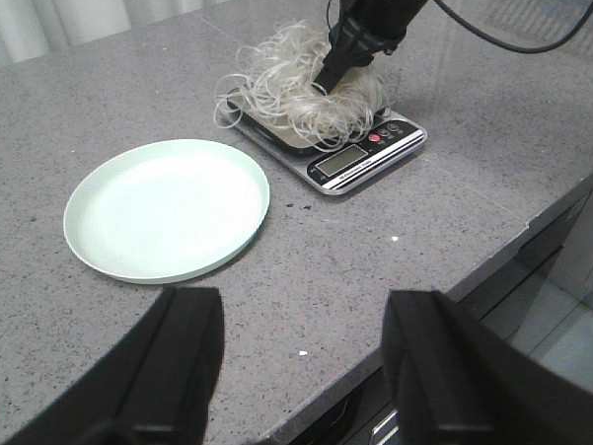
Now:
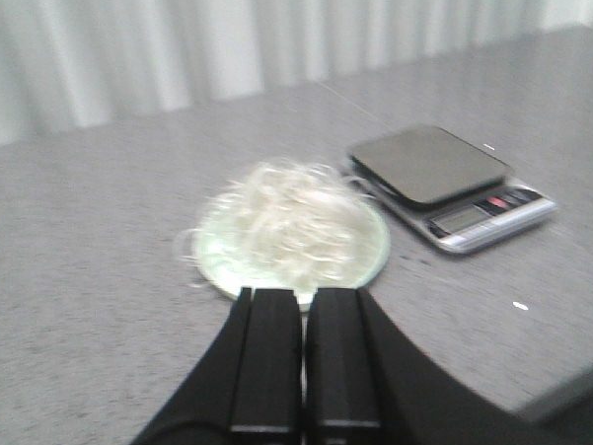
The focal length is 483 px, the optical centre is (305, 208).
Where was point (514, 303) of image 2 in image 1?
[389, 237]
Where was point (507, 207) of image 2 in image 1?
[383, 142]
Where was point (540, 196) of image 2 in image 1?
[413, 127]
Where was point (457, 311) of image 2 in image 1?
[338, 252]
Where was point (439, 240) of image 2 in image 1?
[319, 184]
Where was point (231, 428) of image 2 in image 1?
on the gripper
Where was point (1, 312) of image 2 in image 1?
out of view
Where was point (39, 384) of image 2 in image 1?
out of view
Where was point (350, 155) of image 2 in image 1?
[227, 102]
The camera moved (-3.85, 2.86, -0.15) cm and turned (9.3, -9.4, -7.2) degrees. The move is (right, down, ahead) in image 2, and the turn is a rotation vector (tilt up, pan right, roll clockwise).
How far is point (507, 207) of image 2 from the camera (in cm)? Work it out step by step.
Match in image 1: (383, 142)
Lens distortion: small
Without the rotation = (383, 142) rotated by (-9.3, 9.4, 7.2) degrees = (469, 235)
Parallax in x = 469 - 507 = -38 px
Pixels from centre = 469 - 305 = 164 px
Depth = (focal length * move right - pixels from centre * move ahead) / parallax = (483 * (-3.85) - 164 * (-0.15)) / (-38) = (-1859.55 - (-24.6)) / (-38) = -1834.95 / (-38) = 48.3 cm
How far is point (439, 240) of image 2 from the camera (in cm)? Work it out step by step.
Match in image 1: (319, 184)
Lens distortion: small
Without the rotation = (319, 184) rotated by (-9.3, 9.4, 7.2) degrees = (398, 270)
Parallax in x = 398 - 439 = -41 px
Pixels from centre = 398 - 305 = 93 px
Depth = (focal length * move right - pixels from centre * move ahead) / parallax = (483 * (-3.85) - 93 * (-0.15)) / (-41) = (-1859.55 - (-13.95)) / (-41) = -1845.6 / (-41) = 45.0 cm
